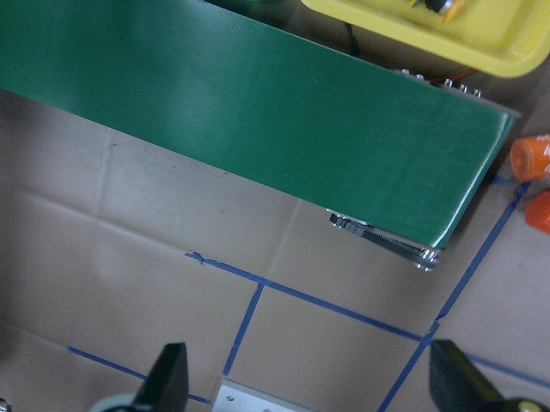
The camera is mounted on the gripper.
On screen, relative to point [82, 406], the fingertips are higher.
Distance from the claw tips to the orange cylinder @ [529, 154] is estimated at 36.5 centimetres.
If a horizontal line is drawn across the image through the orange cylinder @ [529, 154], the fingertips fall below it.
